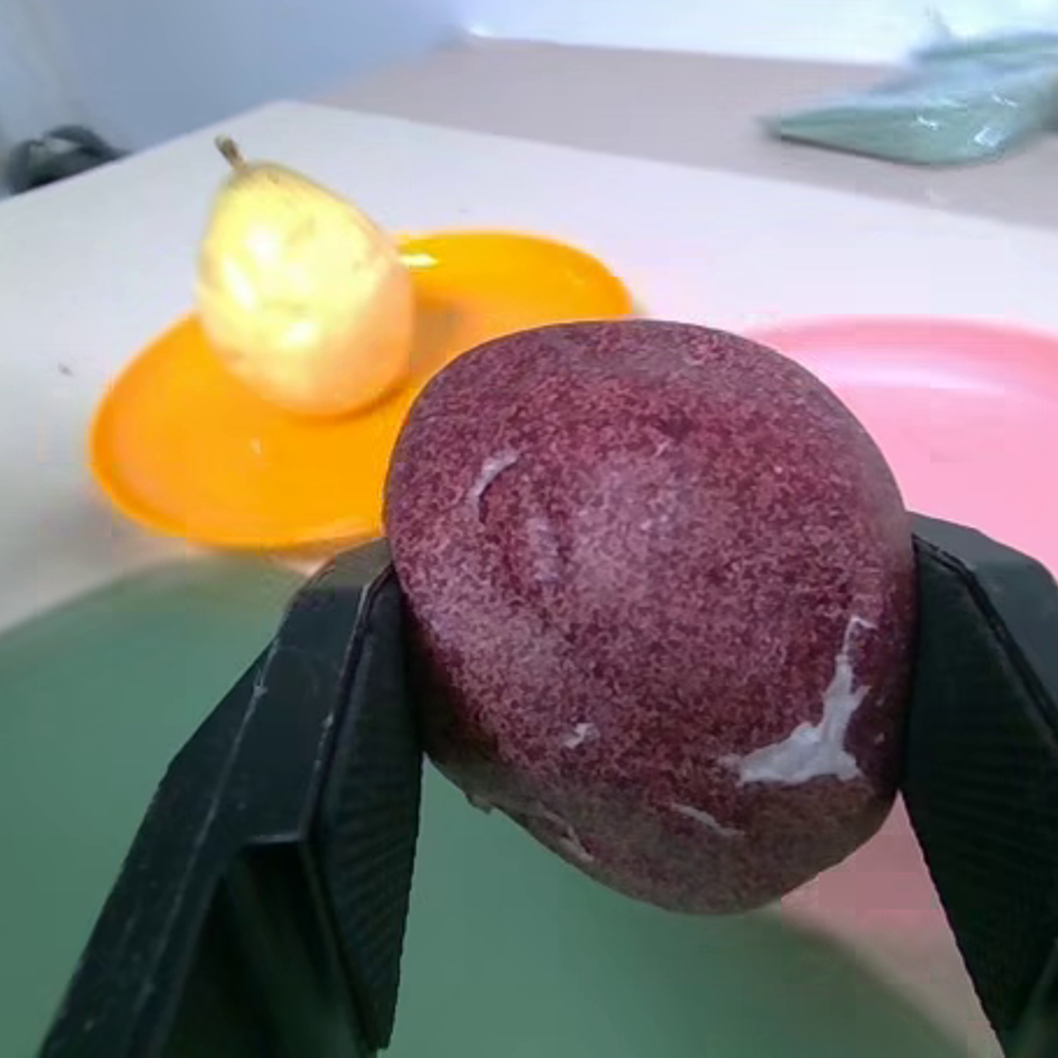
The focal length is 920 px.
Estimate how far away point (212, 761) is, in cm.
6.5
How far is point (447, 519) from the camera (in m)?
0.080
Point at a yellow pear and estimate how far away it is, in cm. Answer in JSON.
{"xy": [303, 280], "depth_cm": 29.0}
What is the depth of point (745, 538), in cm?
7.5
